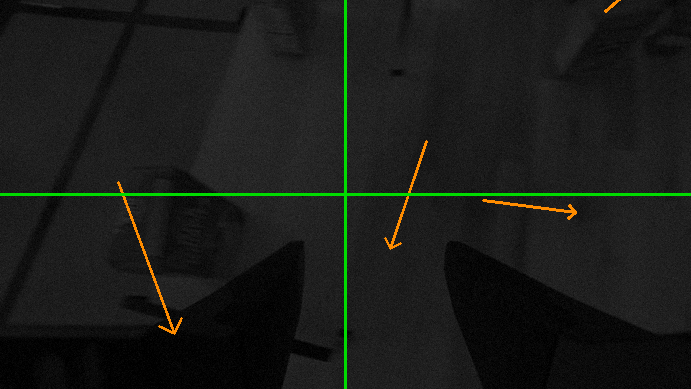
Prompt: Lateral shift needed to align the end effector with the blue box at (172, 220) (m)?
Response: 0.135 to the left

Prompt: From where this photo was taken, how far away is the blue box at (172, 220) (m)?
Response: 0.248

